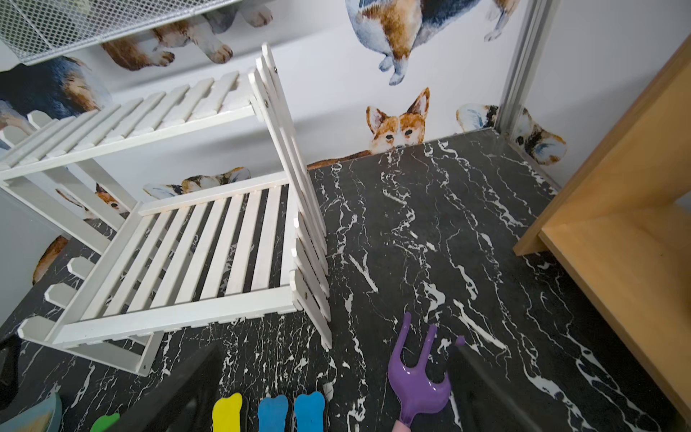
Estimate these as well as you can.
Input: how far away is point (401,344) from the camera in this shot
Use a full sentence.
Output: Point (401,344) appears at a camera distance of 31.3 centimetres.
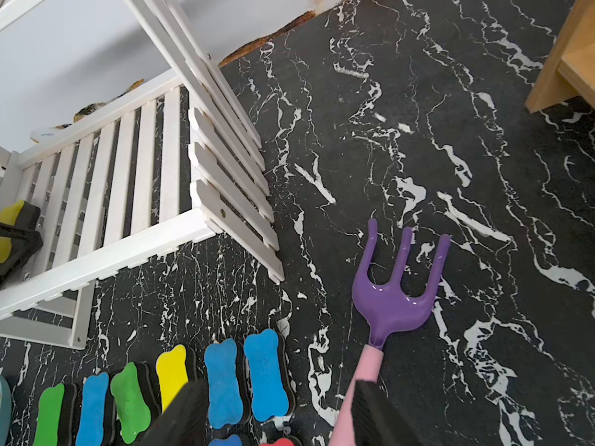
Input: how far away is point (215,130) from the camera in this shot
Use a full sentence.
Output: Point (215,130) appears at a camera distance of 30.3 centimetres.
